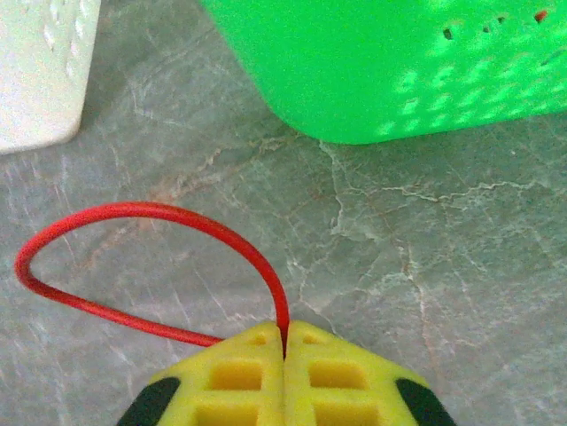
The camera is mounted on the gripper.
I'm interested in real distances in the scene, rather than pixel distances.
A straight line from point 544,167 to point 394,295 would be 0.063 m long.
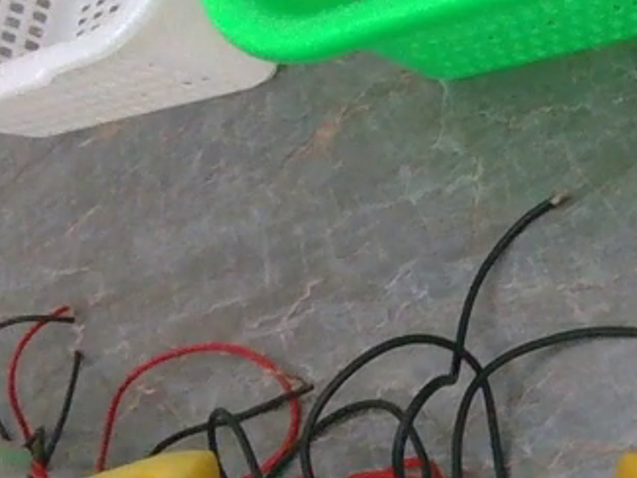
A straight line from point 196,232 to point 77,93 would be 0.085 m long.
